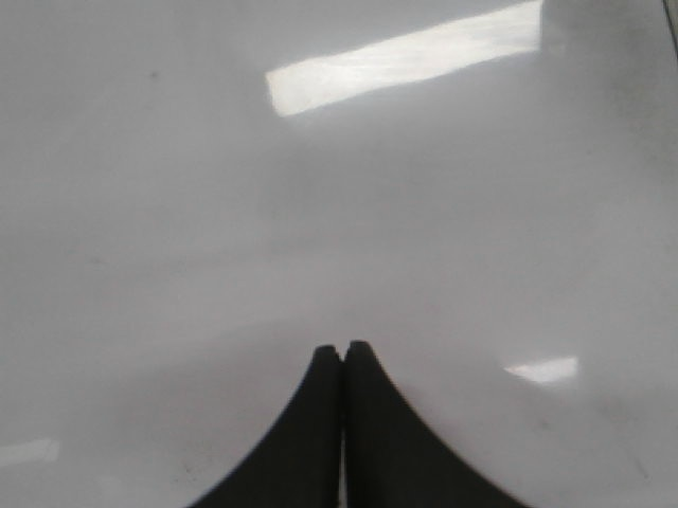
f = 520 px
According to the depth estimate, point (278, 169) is 178 mm from the camera.
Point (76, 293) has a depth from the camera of 187 mm.
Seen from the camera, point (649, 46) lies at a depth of 160 mm.
